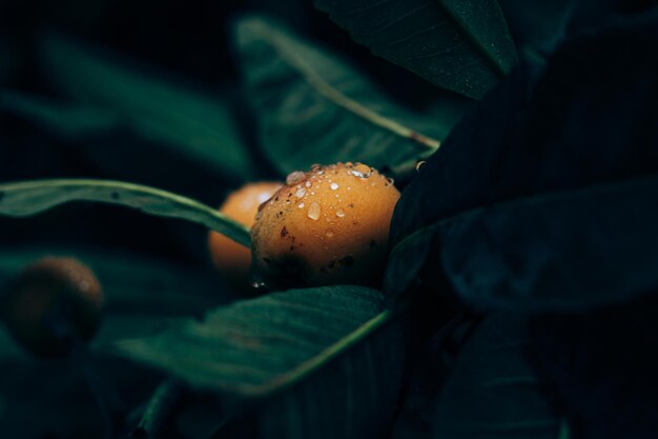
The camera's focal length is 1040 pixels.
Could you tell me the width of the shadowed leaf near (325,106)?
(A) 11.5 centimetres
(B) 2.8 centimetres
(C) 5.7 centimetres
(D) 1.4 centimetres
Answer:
B
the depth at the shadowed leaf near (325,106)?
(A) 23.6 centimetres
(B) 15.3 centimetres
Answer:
A
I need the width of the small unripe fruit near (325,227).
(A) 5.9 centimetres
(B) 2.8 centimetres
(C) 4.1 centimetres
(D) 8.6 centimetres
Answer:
B
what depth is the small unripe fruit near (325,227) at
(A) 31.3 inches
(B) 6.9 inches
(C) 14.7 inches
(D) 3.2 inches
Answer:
B
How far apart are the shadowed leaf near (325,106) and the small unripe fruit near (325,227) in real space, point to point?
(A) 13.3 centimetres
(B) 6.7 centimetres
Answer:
B
